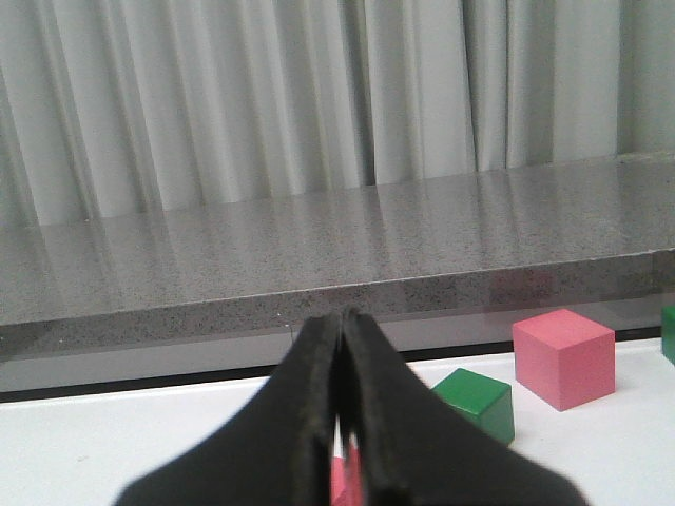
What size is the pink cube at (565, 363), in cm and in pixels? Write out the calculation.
Physical size: about 8.9 cm
Edge pixels: (561, 309), (569, 408)
Apparent size = sqrt((569 - 561)^2 + (408 - 309)^2) = 99 px
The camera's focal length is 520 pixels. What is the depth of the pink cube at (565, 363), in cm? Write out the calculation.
Distance from the camera = focal length * physical size / apparent size = 520 * 8.9 / 99 = 46.7 cm
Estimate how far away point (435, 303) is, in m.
0.536
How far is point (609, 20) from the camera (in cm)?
99.6
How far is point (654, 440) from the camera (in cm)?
40.0
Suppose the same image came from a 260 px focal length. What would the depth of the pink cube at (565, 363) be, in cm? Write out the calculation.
Distance from the camera = focal length * physical size / apparent size = 260 * 8.9 / 99 = 23.4 cm
